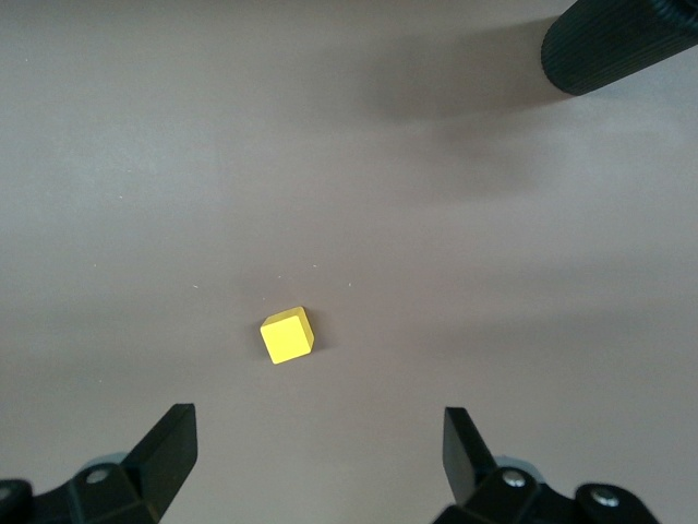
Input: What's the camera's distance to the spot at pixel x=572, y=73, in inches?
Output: The spot at pixel x=572, y=73 sits about 18.2 in away.
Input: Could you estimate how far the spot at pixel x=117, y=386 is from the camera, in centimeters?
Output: About 56.9 cm from the camera.
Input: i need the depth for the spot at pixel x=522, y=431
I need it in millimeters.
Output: Depth: 577 mm.
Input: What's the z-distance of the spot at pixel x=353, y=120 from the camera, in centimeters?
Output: I'd say 51.9 cm.
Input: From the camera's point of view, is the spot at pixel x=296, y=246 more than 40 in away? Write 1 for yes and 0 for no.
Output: 0
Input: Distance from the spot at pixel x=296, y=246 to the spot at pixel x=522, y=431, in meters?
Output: 0.400 m
